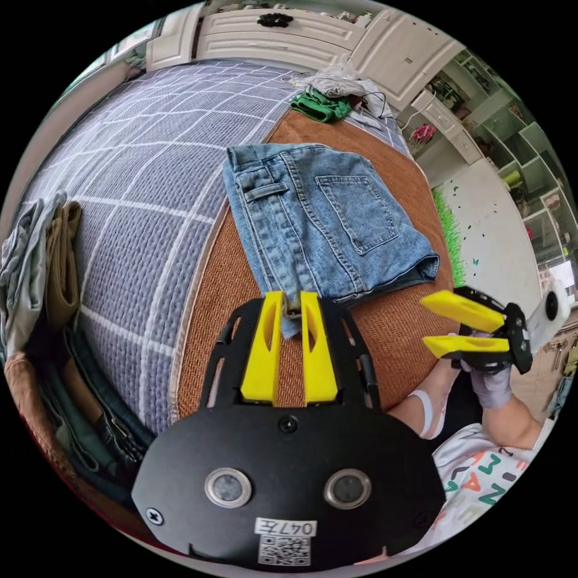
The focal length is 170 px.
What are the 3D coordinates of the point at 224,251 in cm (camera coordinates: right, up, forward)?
(-16.7, 10.3, 39.7)

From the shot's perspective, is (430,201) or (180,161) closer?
(180,161)

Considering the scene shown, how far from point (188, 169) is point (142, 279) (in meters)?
0.389

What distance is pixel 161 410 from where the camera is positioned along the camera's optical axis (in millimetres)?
271

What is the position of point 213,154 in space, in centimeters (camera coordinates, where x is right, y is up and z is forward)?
(-28.5, 50.8, 45.7)

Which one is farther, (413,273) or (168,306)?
(413,273)

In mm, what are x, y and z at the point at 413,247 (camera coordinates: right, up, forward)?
(474, 179, 544)

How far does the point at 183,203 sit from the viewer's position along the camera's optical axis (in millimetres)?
389

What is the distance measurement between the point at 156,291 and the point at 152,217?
0.222m

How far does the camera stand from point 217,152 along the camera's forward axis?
0.465 meters

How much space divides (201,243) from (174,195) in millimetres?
204

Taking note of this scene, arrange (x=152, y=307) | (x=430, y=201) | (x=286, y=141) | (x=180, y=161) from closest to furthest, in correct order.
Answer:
1. (x=152, y=307)
2. (x=180, y=161)
3. (x=286, y=141)
4. (x=430, y=201)

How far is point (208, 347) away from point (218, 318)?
0.068 m

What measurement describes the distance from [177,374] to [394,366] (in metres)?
0.621

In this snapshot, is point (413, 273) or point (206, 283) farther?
point (413, 273)

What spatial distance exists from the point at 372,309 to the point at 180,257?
0.562m

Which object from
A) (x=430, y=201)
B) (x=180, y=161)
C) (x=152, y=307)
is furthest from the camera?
(x=430, y=201)

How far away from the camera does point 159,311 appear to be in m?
0.322

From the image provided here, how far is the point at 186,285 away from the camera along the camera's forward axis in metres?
0.355

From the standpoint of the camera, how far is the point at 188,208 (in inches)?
15.39

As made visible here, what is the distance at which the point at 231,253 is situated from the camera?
1.318 feet

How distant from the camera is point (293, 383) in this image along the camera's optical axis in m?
0.381

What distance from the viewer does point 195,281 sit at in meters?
0.360
